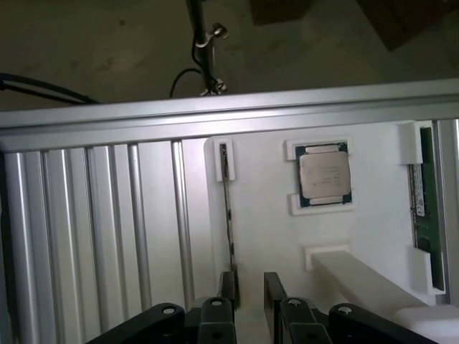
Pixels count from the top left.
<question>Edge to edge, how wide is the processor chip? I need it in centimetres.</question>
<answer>about 4.3cm</answer>
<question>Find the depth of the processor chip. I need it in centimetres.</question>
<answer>about 23.8cm</answer>
